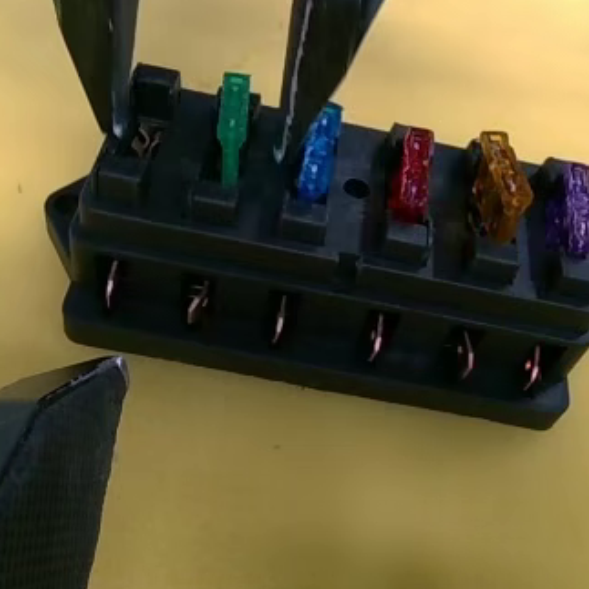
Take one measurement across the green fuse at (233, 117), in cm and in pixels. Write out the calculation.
Real span ≈ 1.9 cm
Edge pixels: (230, 187), (236, 74)
Span in the image = √((236 − 230)² + (187 − 74)²) = 113 px
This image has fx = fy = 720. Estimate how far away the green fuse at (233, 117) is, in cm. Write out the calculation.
Depth = focal length × real span / span in the image = 720 × 1.9 / 113 = 12.1 cm
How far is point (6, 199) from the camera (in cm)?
14.8
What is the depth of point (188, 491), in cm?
11.7
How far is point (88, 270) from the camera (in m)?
0.12
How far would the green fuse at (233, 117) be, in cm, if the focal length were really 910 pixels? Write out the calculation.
Depth = focal length × real span / span in the image = 910 × 1.9 / 113 = 15.3 cm
